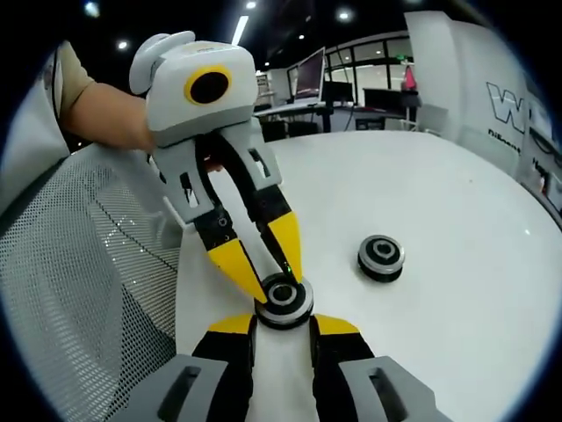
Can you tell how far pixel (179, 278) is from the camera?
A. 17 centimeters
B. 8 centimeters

A. 17 centimeters

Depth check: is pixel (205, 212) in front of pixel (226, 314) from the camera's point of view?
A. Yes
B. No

A. Yes

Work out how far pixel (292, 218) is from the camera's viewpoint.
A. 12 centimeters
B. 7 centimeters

A. 12 centimeters

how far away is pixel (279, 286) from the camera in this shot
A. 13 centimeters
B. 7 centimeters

A. 13 centimeters

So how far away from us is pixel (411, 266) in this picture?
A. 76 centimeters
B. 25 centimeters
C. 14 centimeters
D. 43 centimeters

C. 14 centimeters

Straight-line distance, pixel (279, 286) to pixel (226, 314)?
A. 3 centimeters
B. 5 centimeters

B. 5 centimeters

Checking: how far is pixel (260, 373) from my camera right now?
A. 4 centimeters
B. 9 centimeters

B. 9 centimeters

